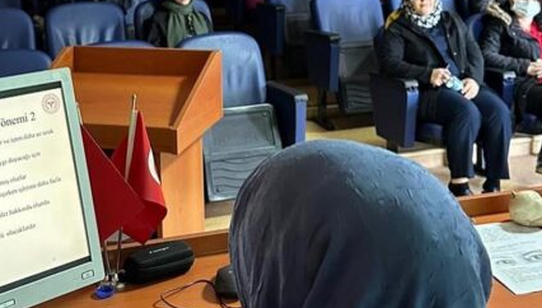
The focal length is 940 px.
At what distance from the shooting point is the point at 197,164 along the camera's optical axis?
2.81 meters

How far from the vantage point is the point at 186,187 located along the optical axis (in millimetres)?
2776

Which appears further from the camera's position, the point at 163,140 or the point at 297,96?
the point at 297,96

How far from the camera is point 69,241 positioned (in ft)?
5.14

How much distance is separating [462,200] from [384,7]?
3.76m

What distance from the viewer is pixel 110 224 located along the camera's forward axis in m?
1.74

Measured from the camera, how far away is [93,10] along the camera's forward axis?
497 cm

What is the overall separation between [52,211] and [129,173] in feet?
1.11

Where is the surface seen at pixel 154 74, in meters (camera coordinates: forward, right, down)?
(2.80, -0.35, -0.24)

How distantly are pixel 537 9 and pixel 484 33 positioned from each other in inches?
11.6

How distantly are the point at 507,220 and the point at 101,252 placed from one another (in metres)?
0.94

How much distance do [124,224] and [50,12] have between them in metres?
3.32

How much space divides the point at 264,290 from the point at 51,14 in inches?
163

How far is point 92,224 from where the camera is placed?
1.60m

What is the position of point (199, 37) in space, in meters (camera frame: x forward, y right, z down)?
(4.35, -0.33, -0.54)

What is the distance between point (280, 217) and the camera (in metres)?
0.95

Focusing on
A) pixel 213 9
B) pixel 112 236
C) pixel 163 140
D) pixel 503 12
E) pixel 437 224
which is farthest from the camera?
pixel 213 9

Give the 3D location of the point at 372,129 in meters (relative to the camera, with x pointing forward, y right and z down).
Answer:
(5.52, 0.59, -0.15)

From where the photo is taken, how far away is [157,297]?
1743 millimetres

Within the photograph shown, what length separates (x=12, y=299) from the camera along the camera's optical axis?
1491mm

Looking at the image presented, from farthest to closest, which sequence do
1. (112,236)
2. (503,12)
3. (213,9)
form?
(213,9), (503,12), (112,236)

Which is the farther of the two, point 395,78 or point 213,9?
point 213,9

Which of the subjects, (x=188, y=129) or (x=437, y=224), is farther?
(x=188, y=129)
